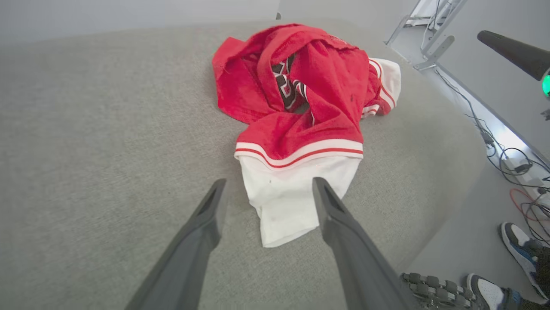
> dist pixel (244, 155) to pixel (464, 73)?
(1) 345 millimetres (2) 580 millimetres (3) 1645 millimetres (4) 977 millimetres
3
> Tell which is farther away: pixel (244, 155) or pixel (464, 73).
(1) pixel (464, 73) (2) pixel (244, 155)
1
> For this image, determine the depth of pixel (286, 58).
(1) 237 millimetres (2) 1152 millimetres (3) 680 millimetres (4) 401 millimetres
1
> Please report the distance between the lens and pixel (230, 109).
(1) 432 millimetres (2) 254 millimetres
2
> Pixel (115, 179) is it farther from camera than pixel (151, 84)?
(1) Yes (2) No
2
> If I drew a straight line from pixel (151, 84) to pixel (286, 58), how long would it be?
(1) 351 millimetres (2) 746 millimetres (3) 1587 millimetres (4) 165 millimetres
4
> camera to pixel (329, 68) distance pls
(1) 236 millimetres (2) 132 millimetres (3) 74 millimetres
1
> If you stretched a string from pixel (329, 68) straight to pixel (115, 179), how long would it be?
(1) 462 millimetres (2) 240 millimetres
2
